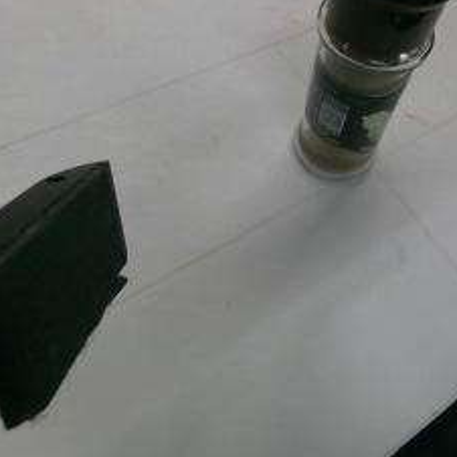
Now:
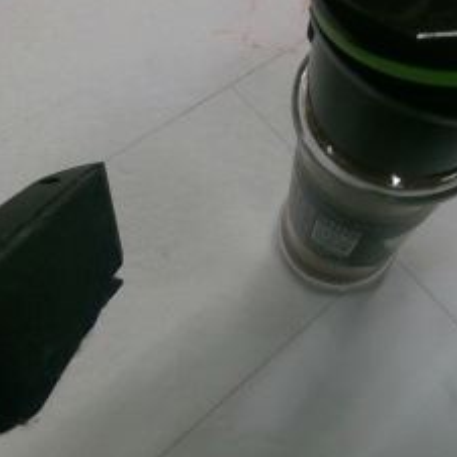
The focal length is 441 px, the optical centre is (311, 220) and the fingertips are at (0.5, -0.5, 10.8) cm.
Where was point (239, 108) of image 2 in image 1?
[277, 59]
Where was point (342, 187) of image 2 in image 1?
[340, 64]
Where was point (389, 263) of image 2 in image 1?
[371, 162]
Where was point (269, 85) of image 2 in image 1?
[301, 48]
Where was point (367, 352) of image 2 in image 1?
[346, 222]
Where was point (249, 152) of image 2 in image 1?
[281, 88]
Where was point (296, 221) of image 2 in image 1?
[309, 113]
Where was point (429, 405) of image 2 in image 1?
[383, 261]
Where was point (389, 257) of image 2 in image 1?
[371, 152]
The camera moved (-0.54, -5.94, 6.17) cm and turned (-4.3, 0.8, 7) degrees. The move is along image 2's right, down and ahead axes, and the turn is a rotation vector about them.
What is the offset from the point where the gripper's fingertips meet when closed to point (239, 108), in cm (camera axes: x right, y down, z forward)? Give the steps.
Same point in image 1: (277, 59)
Lens distortion: small
With the camera's turn undone = (277, 59) rotated by (4.3, -0.8, -7) degrees = (248, 26)
Shift in y = 26 - 108 = -82 px
Pixels from centre = 26 - 220 = -194 px
Depth = (focal length * move down - pixels from centre * move ahead) / shift = (441 * (-5.94) - (-194) * 6.17) / (-82) = (-2619.54 - (-1196.98)) / (-82) = -1422.56 / (-82) = 17.3 cm
Right of the camera = (x - centre x) * depth / focal length = (239 - 311) * 17.3 / 441 = -2.8 cm
Down from the camera = (y - centre y) * depth / focal length = (108 - 220) * 17.3 / 441 = -4.4 cm
From the fingertips = (right, down, depth) - fingertips = (-2.8, -4.4, 17.3) - (0.5, -0.5, 10.8) = (-3.3, -3.9, 6.5) cm
If I closed now, would that point be between the fingertips? no
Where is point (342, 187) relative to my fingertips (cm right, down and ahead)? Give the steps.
Same point in image 1: (340, 64)
Lens distortion: small
With the camera's turn undone = (340, 64) rotated by (4.3, -0.8, -7) degrees = (313, 24)
Shift in y = 24 - 187 = -163 px
Pixels from centre = 24 - 220 = -196 px
Depth = (focal length * move down - pixels from centre * move ahead) / shift = (441 * (-5.94) - (-196) * 6.17) / (-163) = (-2619.54 - (-1209.32)) / (-163) = -1410.22 / (-163) = 8.7 cm
Right of the camera = (x - centre x) * depth / focal length = (342 - 311) * 8.7 / 441 = 0.6 cm
Down from the camera = (y - centre y) * depth / focal length = (187 - 220) * 8.7 / 441 = -0.7 cm
From the fingertips = (right, down, depth) - fingertips = (0.6, -0.7, 8.7) - (0.5, -0.5, 10.8) = (0.1, -0.2, -2.1) cm
If I closed now, would that point be between the fingertips? yes
